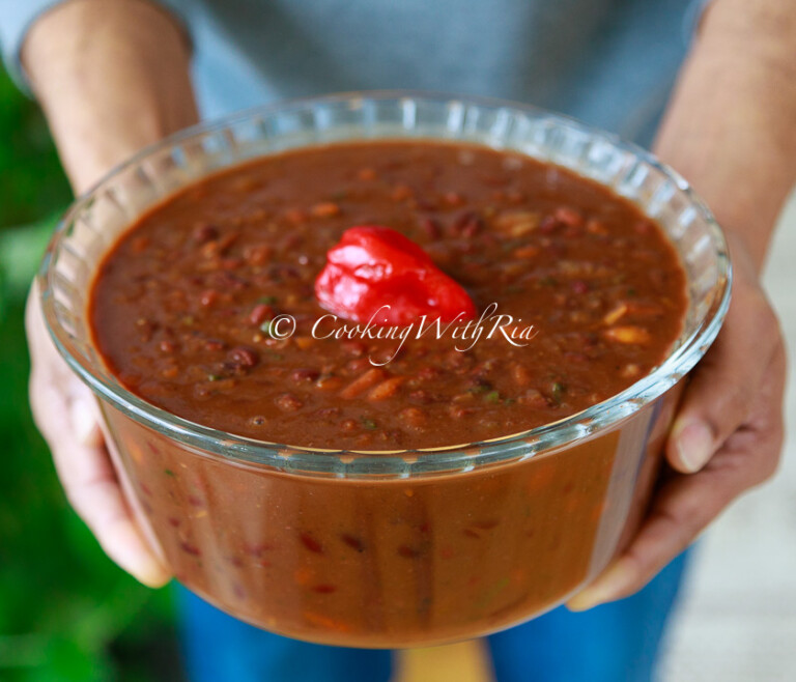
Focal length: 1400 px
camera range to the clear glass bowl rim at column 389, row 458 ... 15.8 in
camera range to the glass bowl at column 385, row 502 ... 16.3 in
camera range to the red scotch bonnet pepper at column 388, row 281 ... 18.2 in
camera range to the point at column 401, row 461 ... 15.8 in
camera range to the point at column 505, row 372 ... 17.4 in
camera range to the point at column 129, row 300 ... 19.3 in
